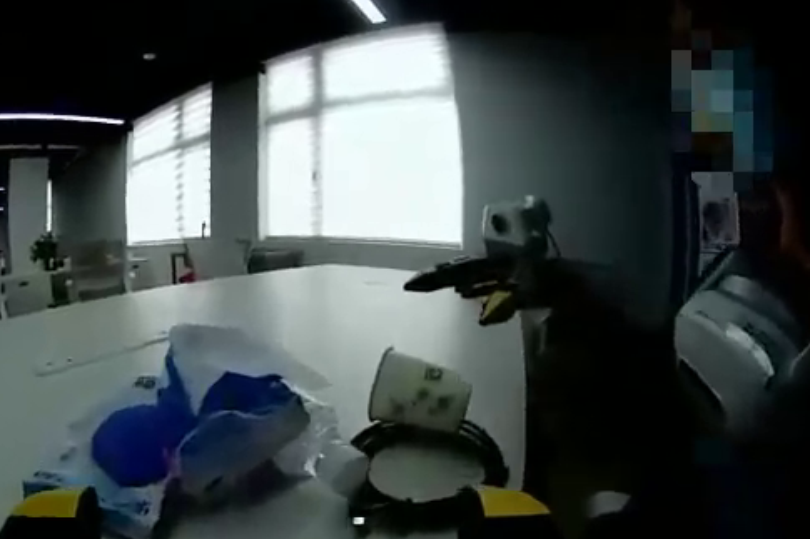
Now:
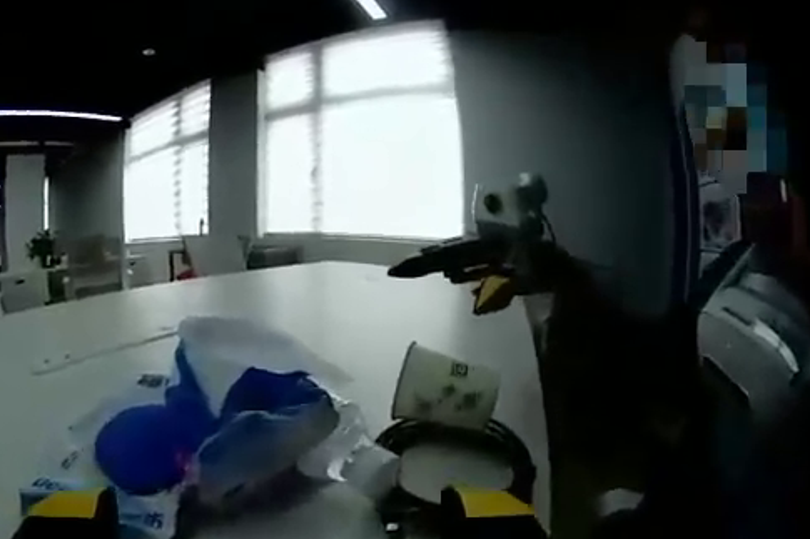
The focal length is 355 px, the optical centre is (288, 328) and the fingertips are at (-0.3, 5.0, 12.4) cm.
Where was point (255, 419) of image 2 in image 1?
[229, 418]
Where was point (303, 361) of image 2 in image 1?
[279, 365]
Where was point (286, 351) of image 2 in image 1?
[264, 356]
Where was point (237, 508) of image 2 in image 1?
[218, 499]
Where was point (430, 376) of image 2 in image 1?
[404, 380]
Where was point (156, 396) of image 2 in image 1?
[149, 397]
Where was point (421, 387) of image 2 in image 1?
[396, 391]
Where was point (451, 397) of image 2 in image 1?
[425, 401]
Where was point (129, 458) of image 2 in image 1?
[122, 453]
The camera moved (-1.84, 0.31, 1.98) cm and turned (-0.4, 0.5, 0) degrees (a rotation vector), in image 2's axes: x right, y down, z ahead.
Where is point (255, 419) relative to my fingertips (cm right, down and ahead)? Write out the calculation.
In image 1: (229, 418)
Lens distortion: small
Without the rotation = (229, 418) rotated by (0.4, -0.5, 0) degrees = (226, 415)
Shift in x = 226 - 255 = -29 px
Pixels from centre = 226 - 288 = -62 px
Depth = (focal length * move right - pixels from centre * move ahead) / shift = (355 * (-1.84) - (-62) * 1.98) / (-29) = (-653.2 - (-122.76)) / (-29) = -530.44 / (-29) = 18.3 cm
Right of the camera = (x - centre x) * depth / focal length = (255 - 288) * 18.3 / 355 = -1.7 cm
Down from the camera = (y - centre y) * depth / focal length = (419 - 328) * 18.3 / 355 = 4.7 cm
From the fingertips = (right, down, depth) - fingertips = (-1.7, 4.7, 18.3) - (-0.3, 5.0, 12.4) = (-1.4, -0.3, 5.9) cm
Between the fingers? no
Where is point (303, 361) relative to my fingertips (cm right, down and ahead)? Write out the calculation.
In image 1: (279, 365)
Lens distortion: small
Without the rotation = (279, 365) rotated by (0.4, -0.5, 0) degrees = (276, 363)
Shift in x = 276 - 303 = -27 px
Pixels from centre = 276 - 288 = -12 px
Depth = (focal length * move right - pixels from centre * move ahead) / shift = (355 * (-1.84) - (-12) * 1.98) / (-27) = (-653.2 - (-23.76)) / (-27) = -629.44 / (-27) = 23.3 cm
Right of the camera = (x - centre x) * depth / focal length = (303 - 288) * 23.3 / 355 = 1.0 cm
Down from the camera = (y - centre y) * depth / focal length = (361 - 328) * 23.3 / 355 = 2.2 cm
From the fingertips = (right, down, depth) - fingertips = (1.0, 2.2, 23.3) - (-0.3, 5.0, 12.4) = (1.3, -2.8, 10.9) cm
Between the fingers? no
